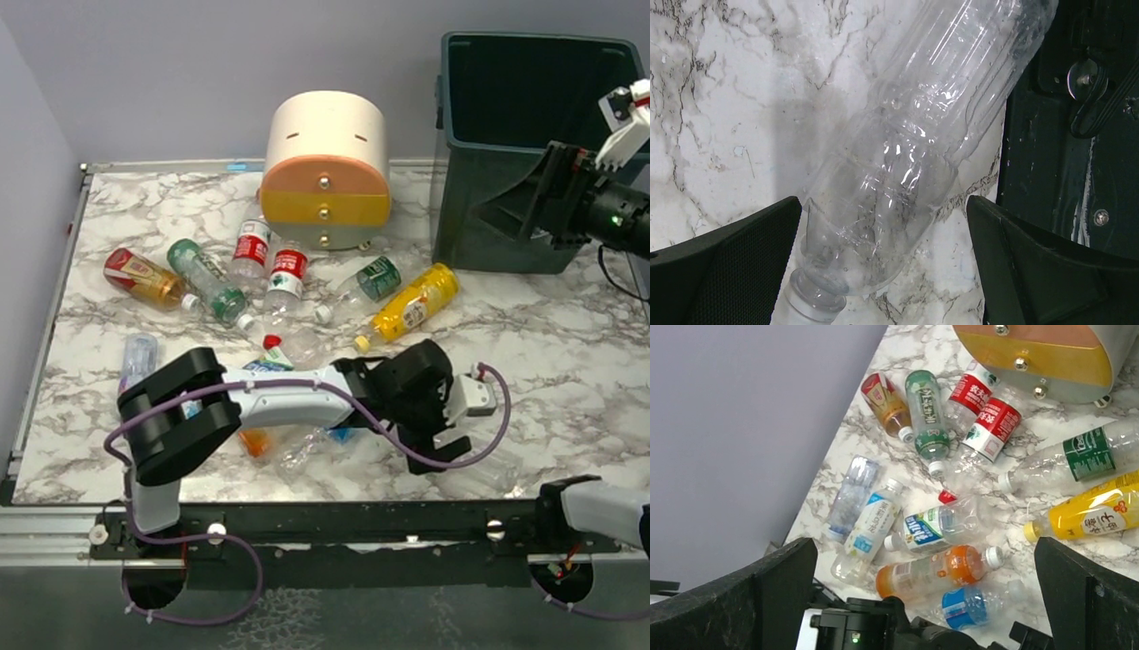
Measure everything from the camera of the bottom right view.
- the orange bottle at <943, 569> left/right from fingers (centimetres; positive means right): 1.5
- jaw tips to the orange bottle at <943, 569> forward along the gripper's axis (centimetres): 19.7
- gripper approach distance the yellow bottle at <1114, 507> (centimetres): 20.2
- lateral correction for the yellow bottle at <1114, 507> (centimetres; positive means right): 22.6
